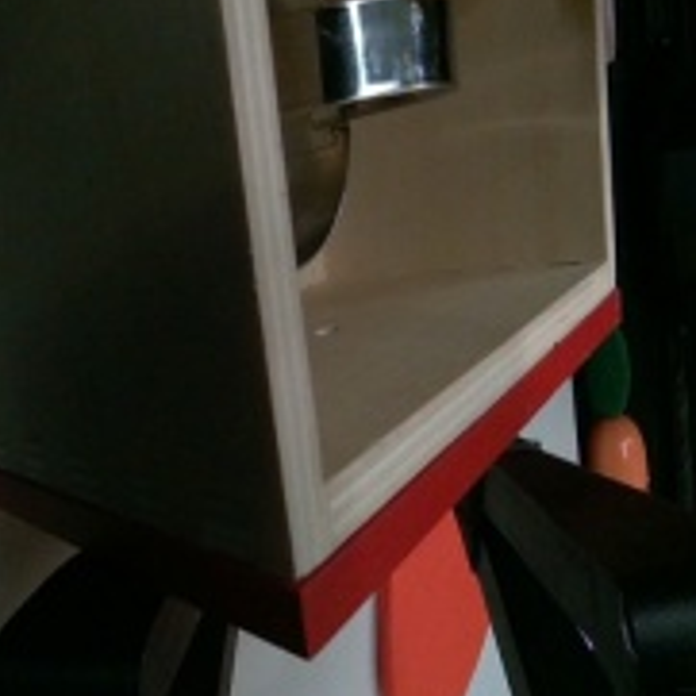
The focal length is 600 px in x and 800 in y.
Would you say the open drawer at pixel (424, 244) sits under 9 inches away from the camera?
Yes.
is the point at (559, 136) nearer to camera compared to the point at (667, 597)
No.
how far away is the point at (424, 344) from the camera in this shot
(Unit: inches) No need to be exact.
4 inches.
